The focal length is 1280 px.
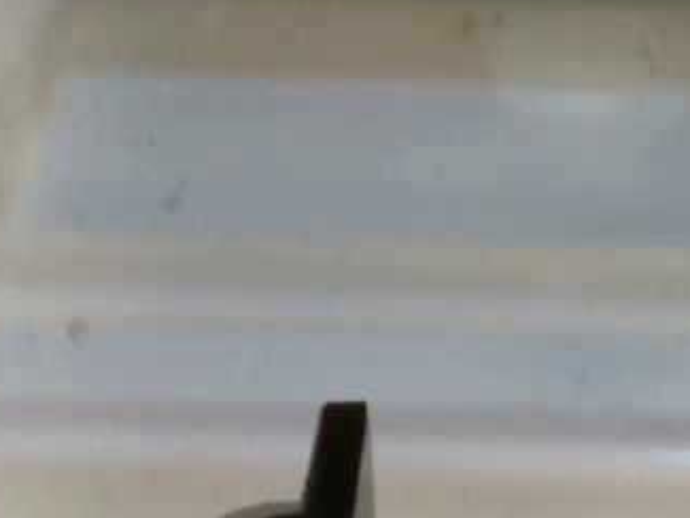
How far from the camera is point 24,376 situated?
477mm

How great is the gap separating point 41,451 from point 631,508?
0.663 feet

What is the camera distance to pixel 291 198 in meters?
0.506

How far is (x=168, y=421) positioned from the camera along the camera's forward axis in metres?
0.363

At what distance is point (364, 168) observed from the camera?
511mm

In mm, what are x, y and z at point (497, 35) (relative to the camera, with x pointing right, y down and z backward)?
(65, -96, -540)

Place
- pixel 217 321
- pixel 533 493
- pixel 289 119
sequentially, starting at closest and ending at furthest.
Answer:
pixel 217 321, pixel 533 493, pixel 289 119

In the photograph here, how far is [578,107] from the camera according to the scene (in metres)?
0.521

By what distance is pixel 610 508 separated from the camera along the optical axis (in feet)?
1.449

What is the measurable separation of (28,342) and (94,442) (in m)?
0.137

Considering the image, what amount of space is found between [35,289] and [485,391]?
18.8 cm

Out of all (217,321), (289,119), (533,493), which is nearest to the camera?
(217,321)

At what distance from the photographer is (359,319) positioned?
0.315 m

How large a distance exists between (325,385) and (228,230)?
7.6 cm

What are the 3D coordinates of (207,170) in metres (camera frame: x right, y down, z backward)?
(-0.055, -0.035, -0.514)

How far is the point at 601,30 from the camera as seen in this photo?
0.539m

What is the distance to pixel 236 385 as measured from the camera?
471mm

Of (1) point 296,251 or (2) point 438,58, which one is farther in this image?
(2) point 438,58

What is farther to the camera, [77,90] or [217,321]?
[77,90]

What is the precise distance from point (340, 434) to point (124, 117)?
1.267 feet

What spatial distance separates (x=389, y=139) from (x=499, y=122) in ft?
0.150

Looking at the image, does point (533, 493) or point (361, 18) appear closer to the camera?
point (533, 493)

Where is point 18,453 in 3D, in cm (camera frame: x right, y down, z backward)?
(-8.8, 5.2, -35.7)
